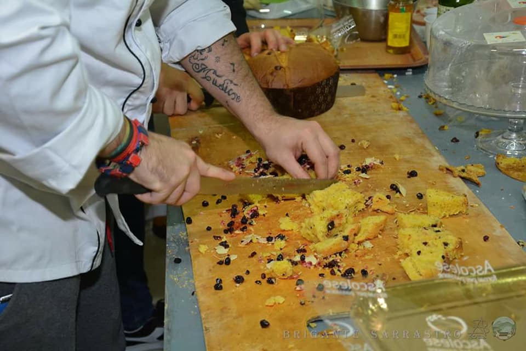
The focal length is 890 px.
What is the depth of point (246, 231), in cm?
146.9
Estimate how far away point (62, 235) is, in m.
1.350
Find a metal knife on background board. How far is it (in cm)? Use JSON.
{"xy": [221, 186], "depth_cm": 141.8}
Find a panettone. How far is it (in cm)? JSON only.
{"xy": [298, 79], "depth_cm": 176.0}
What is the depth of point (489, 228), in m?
1.434
